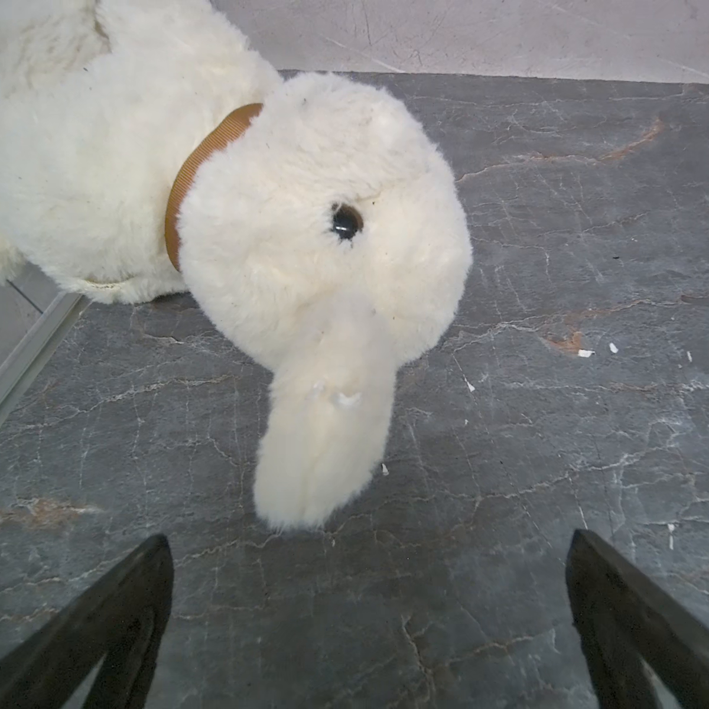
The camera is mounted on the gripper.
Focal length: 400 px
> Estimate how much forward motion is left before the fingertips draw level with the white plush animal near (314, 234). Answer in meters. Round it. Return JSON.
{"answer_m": 0.07}
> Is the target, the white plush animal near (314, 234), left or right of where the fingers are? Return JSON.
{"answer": "left"}
